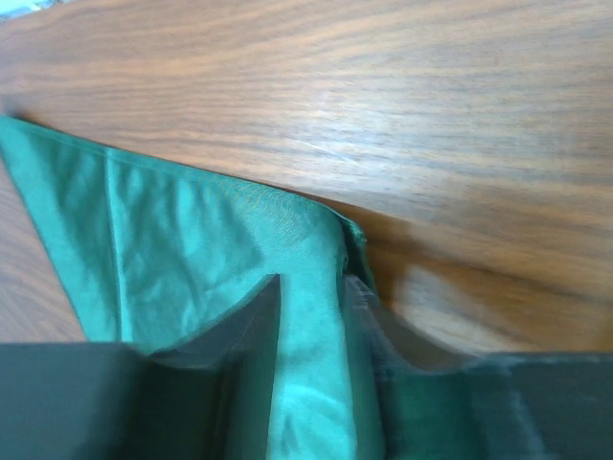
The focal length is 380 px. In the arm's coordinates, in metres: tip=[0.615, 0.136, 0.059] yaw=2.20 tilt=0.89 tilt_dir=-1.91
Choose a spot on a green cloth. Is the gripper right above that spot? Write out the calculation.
Green cloth: at (156, 243)
Spot straight below the gripper: (352, 263)
Gap right in the image ≈ -0.164 m
Gap up in the image ≈ -0.011 m (measured parallel to the ground, though from here the point appears above the landing spot)
Image right, in the arm's axes = (cos(yaw), sin(yaw)) = (cos(2.20), sin(2.20)) = (-0.589, 0.808)
Image up, in the arm's axes = (-sin(yaw), cos(yaw)) = (-0.808, -0.589)
Move = gap right * image right + gap up * image up = -0.164 * (-0.589, 0.808) + (-0.011) * (-0.808, -0.589) = (0.105, -0.126) m
Goal = tip + move = (0.615, 0.136) + (0.105, -0.126) = (0.720, 0.010) m
Distance to move = sqrt(0.105^2 + (-0.126)^2) = 0.164 m
Lined up (within 0.02 m)? 0.164 >= 0.02, so no
